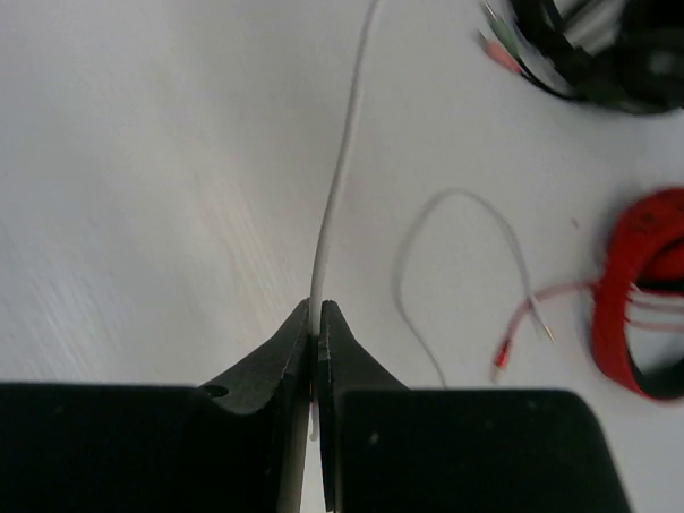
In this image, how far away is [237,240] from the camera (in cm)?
27.7

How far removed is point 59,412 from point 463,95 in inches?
13.86

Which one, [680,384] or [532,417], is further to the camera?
[680,384]

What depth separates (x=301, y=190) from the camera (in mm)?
291

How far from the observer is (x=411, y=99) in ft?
1.047

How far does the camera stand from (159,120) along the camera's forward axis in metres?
0.252

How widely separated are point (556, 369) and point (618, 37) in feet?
0.909

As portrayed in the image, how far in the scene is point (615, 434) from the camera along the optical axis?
1.496 feet

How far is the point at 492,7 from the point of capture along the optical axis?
0.338m

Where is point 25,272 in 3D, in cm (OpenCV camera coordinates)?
(-16.9, 0.8, 23.1)

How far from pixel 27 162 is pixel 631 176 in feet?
1.595

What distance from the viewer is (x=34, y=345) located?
0.774 feet

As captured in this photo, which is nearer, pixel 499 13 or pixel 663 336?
pixel 499 13

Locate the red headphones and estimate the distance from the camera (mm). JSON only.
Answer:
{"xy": [648, 310], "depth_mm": 440}

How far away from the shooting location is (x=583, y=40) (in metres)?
0.351

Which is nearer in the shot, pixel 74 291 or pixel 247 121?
pixel 74 291

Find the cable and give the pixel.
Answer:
(340,174)

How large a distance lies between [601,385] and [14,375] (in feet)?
1.592

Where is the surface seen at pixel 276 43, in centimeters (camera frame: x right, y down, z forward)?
(-4.1, -13.3, 27.6)
